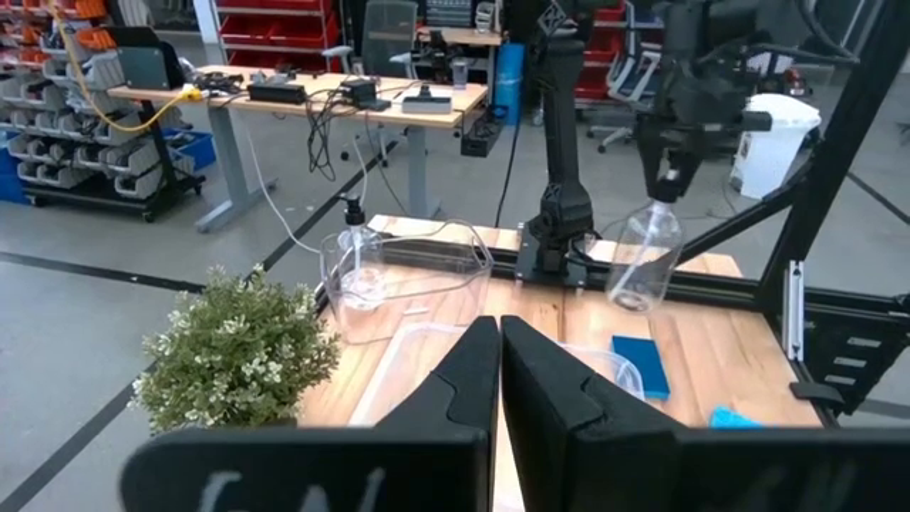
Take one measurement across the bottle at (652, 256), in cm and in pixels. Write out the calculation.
Actual size: about 7.6 cm
Endpoints: (617, 244), (675, 265)
Size in the image = sqrt((675 - 617)^2 + (265 - 244)^2) = 62 px
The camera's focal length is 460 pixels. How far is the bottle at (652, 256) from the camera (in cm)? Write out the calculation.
Distance from the camera = focal length * actual size / size in the image = 460 * 7.6 / 62 = 56.4 cm
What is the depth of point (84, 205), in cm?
288.0
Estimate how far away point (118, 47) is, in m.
2.26
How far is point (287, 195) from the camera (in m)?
3.08
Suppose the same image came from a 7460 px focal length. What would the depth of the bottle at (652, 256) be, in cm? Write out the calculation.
Distance from the camera = focal length * actual size / size in the image = 7460 * 7.6 / 62 = 914.5 cm
